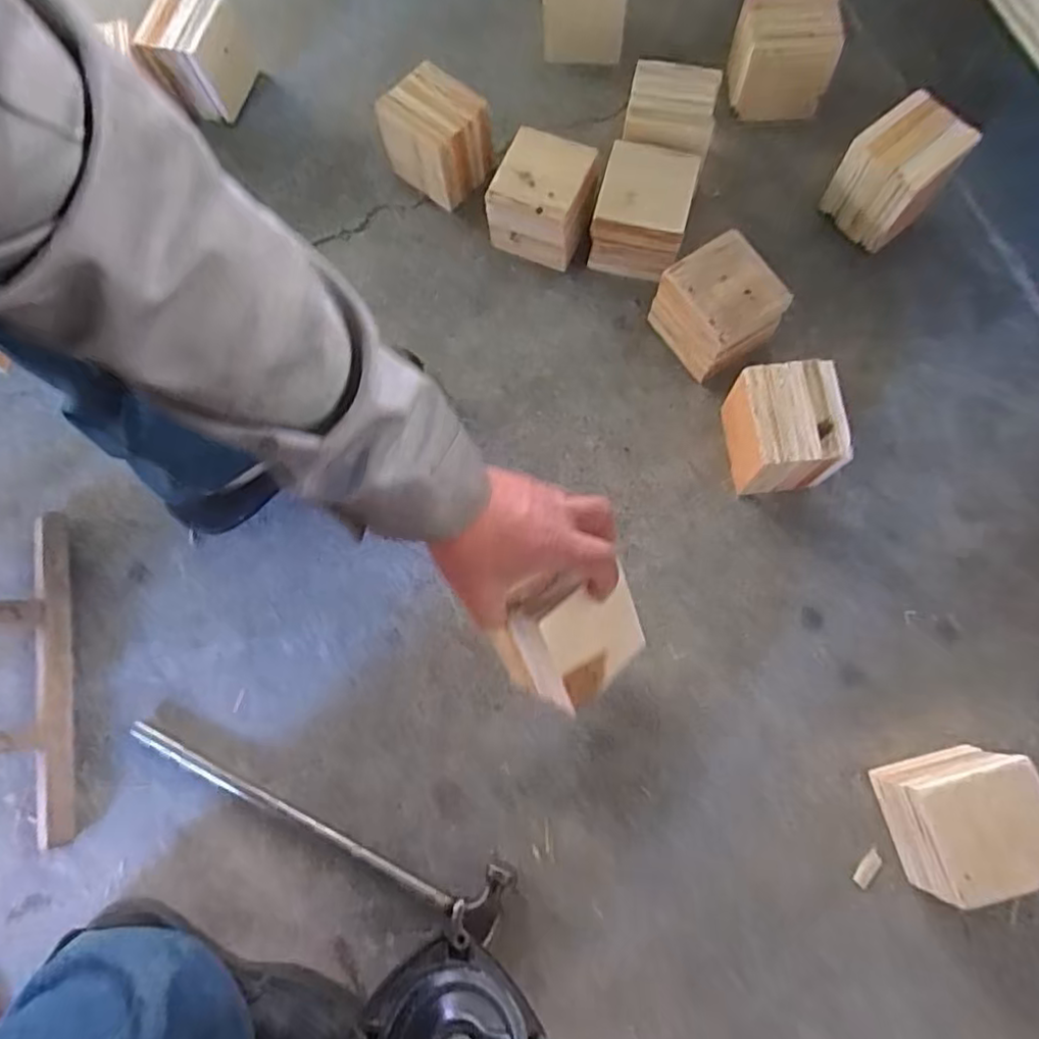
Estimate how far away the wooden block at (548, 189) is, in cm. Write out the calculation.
Edges: (561, 137), (521, 259)
Real size ≈ 14.1 cm
Size in pixels = √((561 − 521)² + (259 − 137)²) = 128 px
Focal length ≈ 650 px
Distance = focal length × real size / size in pixels = 650 × 14.1 / 128 = 71.6 cm
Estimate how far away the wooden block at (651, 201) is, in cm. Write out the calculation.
Edges: (658, 146), (625, 277)
Real size ≈ 14.4 cm
Size in pixels = √((658 − 625)² + (277 − 146)²) = 135 px
Distance = focal length × real size / size in pixels = 650 × 14.4 / 135 = 69.3 cm
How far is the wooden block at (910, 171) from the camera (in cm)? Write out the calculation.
Edges: (944, 105), (842, 234)
Real size ≈ 17.5 cm
Size in pixels = √((944 − 842)² + (234 − 105)²) = 164 px
Distance = focal length × real size / size in pixels = 650 × 17.5 / 164 = 69.4 cm
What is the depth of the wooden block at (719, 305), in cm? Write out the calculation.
Edges: (666, 345), (766, 263)
Real size ≈ 13.2 cm
Size in pixels = √((766 − 666)² + (345 − 263)²) = 129 px
Distance = focal length × real size / size in pixels = 650 × 13.2 / 129 = 66.5 cm
